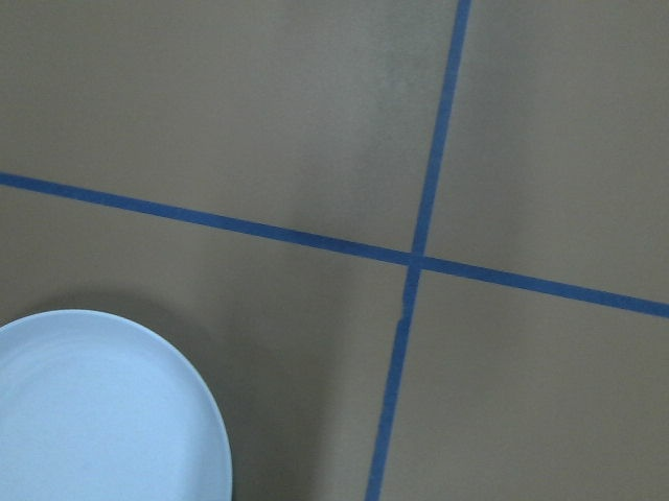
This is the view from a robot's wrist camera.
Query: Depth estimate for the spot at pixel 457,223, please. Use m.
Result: Roughly 0.362 m from the viewpoint.
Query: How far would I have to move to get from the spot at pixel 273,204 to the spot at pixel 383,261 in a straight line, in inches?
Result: Just about 3.7 in.
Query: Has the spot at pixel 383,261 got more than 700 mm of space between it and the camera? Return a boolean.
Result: False
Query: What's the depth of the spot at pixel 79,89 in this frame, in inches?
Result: Somewhere near 15.2 in.
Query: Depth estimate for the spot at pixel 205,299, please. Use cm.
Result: Around 36.3 cm.
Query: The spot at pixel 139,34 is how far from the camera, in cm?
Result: The spot at pixel 139,34 sits about 38.9 cm away.
